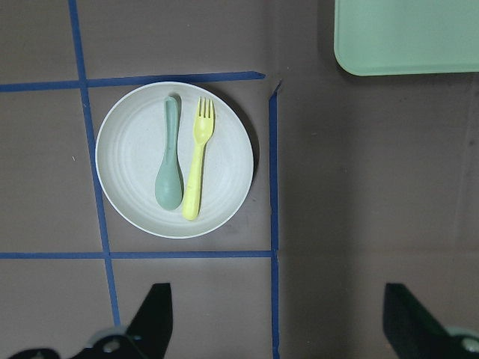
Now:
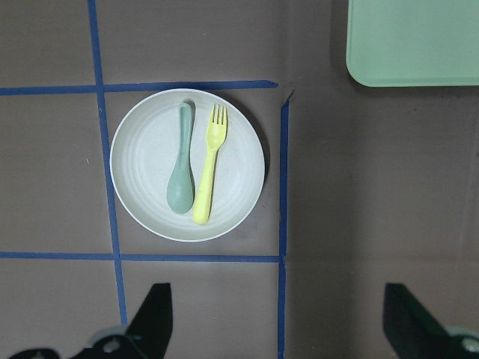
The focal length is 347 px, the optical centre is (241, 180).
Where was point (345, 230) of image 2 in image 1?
[337, 223]
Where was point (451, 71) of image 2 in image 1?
[442, 57]
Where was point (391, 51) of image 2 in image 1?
[380, 38]
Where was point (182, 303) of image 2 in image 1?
[174, 300]
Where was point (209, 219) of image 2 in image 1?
[199, 215]
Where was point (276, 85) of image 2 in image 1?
[263, 76]
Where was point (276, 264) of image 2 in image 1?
[268, 259]
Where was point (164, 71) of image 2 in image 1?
[148, 64]
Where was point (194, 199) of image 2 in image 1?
[183, 195]
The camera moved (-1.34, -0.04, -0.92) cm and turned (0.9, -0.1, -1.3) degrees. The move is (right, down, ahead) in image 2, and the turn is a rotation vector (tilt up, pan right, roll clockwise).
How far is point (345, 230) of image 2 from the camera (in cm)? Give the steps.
In image 1: (337, 223)
Lens distortion: small
Without the rotation = (337, 223) rotated by (-0.9, 0.1, 1.3) degrees = (337, 231)
Disparity in x = 337 - 345 = -8 px, too small to triangulate
Depth: about 47.3 cm
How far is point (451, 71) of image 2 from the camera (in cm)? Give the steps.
In image 1: (442, 57)
Lens distortion: small
Without the rotation = (442, 57) rotated by (-0.9, 0.1, 1.3) degrees = (444, 68)
Disparity in x = 444 - 451 = -7 px, too small to triangulate
Depth: about 41.7 cm
